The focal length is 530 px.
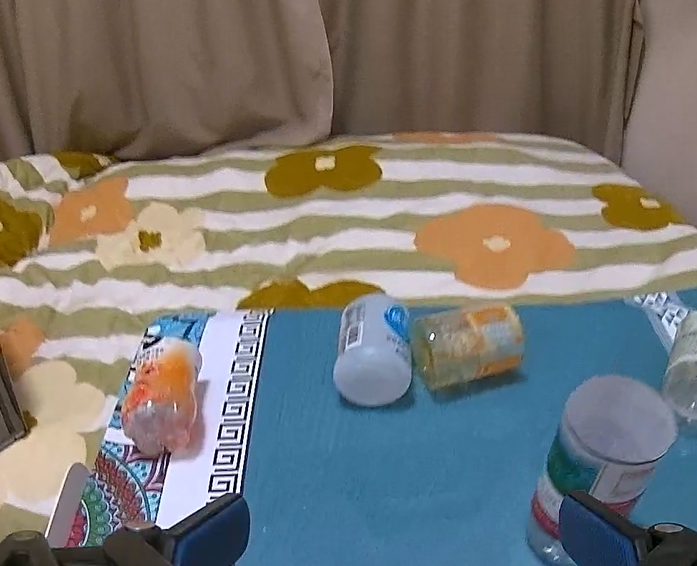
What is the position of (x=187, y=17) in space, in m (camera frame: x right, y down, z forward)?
(-0.435, -0.721, 1.257)

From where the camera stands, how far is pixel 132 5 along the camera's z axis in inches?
48.16

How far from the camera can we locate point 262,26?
1271 mm

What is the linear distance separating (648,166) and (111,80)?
1.555 meters

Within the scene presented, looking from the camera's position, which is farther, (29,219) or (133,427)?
(29,219)

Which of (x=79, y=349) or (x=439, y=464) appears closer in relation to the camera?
(x=439, y=464)

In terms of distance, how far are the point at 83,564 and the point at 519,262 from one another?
898 millimetres

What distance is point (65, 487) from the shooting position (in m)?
0.324

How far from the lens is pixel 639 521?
12.22 inches

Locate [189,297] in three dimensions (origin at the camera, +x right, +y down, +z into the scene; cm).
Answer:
(-27.2, 1.9, 88.7)

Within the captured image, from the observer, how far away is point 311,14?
3.941 ft

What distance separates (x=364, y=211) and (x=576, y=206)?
1.479 feet

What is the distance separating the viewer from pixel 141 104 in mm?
1450

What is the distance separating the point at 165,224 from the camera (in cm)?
111.3

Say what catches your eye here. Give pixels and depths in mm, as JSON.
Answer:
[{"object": "cup", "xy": [600, 469], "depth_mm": 225}, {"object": "floral blanket", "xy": [342, 211], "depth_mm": 1069}, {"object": "blue mat", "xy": [399, 454], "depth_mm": 381}]

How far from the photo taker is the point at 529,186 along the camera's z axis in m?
1.141

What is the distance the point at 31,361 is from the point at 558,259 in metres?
0.941

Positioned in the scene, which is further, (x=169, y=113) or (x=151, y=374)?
(x=169, y=113)
